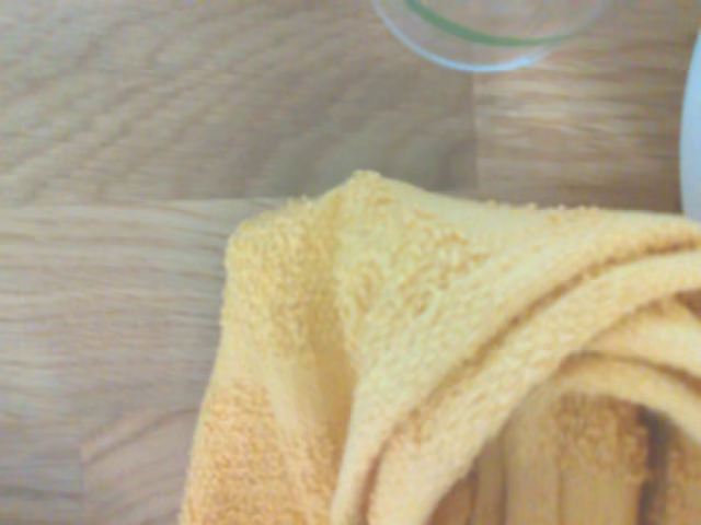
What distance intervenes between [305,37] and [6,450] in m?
0.124

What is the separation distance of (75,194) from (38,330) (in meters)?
0.034

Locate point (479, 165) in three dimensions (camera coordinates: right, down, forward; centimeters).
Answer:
(3.0, -2.6, 16.7)

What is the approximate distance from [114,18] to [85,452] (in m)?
0.106

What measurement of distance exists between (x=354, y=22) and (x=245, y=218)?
0.056 meters

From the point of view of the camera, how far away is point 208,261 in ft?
0.533

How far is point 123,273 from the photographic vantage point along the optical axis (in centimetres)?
16.1

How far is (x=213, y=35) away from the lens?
0.162m

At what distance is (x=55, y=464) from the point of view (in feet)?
0.523

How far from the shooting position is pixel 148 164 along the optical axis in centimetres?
16.1

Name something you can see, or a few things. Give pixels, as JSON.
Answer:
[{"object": "towel", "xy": [438, 360]}]

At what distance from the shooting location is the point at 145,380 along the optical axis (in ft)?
0.530

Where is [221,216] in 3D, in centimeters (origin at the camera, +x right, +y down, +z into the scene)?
(-3.4, -1.2, 16.3)

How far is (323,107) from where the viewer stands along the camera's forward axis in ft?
0.539

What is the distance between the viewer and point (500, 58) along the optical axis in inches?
6.59
